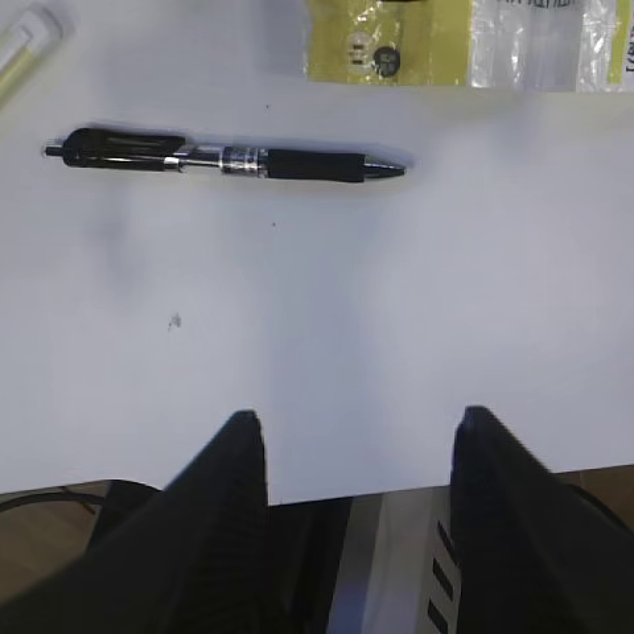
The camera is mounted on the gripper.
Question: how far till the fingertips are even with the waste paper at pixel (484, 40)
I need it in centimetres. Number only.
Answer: 14.2

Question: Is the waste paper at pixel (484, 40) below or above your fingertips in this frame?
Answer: above

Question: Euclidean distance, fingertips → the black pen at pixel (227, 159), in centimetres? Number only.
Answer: 16.4

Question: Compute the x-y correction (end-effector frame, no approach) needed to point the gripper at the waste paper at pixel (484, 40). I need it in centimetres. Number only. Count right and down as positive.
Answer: (+4.8, -5.9)

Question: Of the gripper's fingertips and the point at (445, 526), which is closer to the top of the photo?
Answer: the gripper's fingertips

